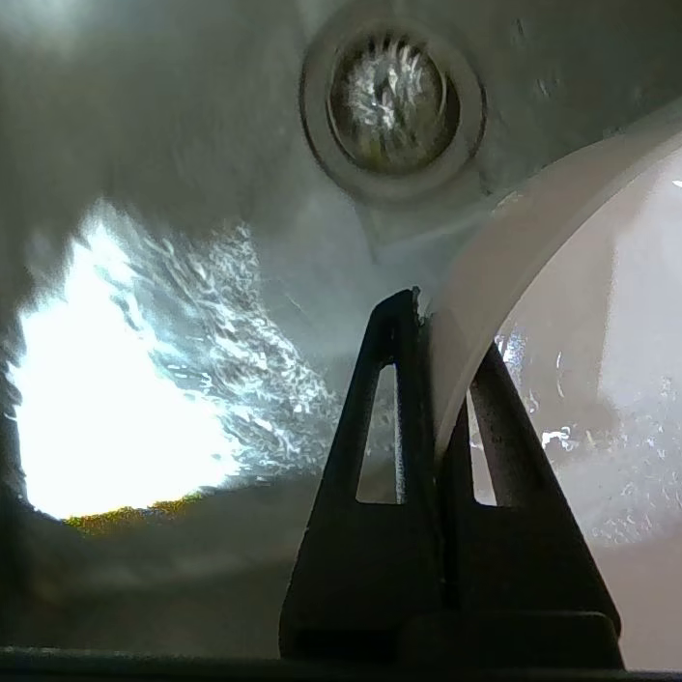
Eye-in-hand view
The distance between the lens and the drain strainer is 15 inches.
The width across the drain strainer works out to 4 inches.
